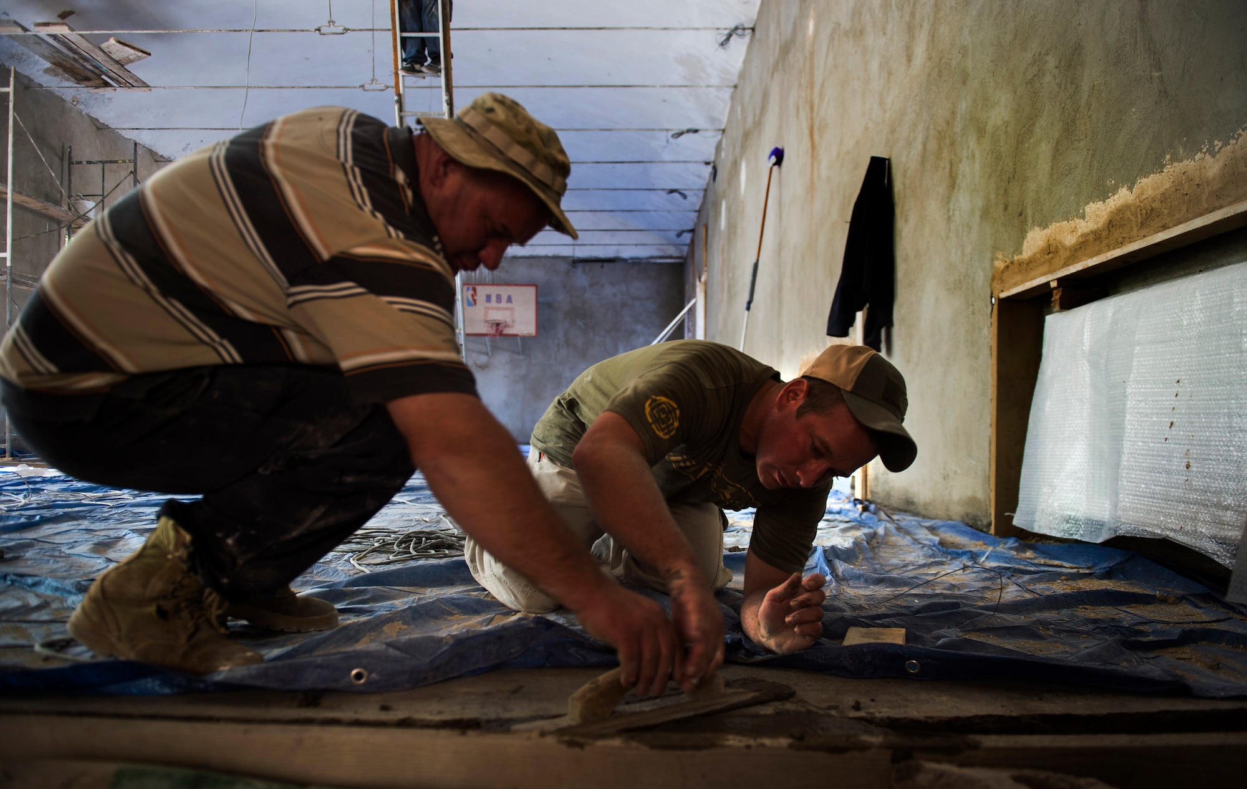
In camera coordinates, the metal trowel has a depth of 4 ft.
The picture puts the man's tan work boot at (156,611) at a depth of 4 ft.
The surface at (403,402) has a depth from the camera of 3 ft.
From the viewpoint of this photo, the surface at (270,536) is 4 ft away.
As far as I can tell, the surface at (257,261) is 4 ft from the camera.
